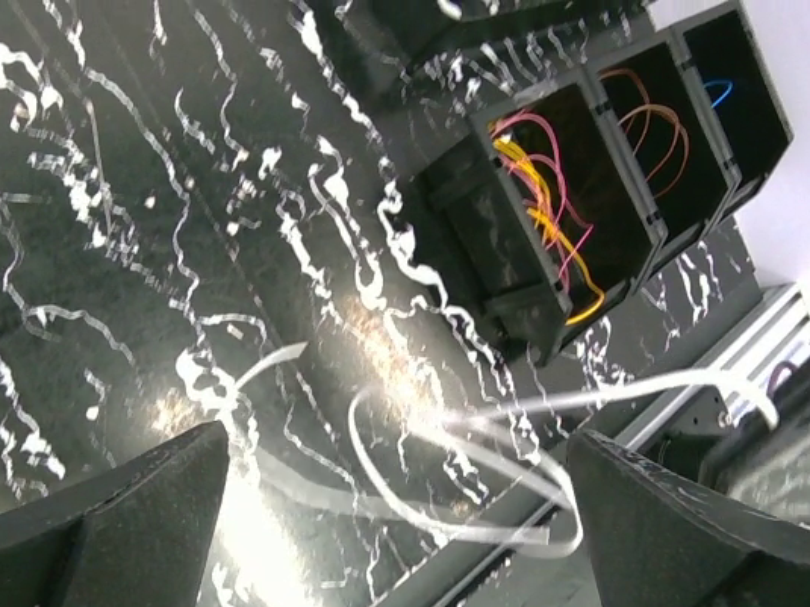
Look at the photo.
Operator: Would the black bin at pixel <476, 196> make it through a 0.06 m-wide passage? Write 1 for yes and 0 for no.
Robot: 0
Operator: Say the depth of the black bin at pixel <476, 196>.
Robot: 0.404 m
